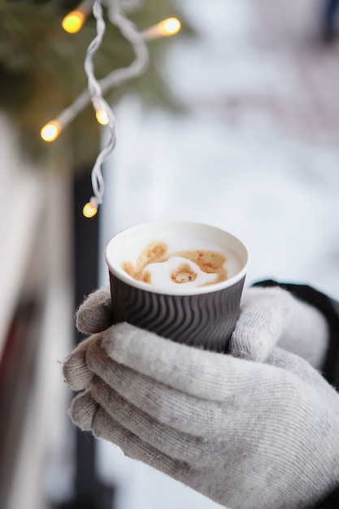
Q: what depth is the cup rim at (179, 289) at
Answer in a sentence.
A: In this image, the depth of the cup rim at (179, 289) is roughly 49.5 cm.
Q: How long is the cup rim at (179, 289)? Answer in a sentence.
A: End to end, the cup rim at (179, 289) spans about 7.7 cm.
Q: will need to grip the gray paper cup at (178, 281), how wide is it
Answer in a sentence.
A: Width-wise, the gray paper cup at (178, 281) comes in at 8.3 cm.
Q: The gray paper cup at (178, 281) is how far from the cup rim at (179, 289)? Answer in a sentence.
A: A string stretched from the cup rim at (179, 289) to the gray paper cup at (178, 281) would measure 3.6 cm.
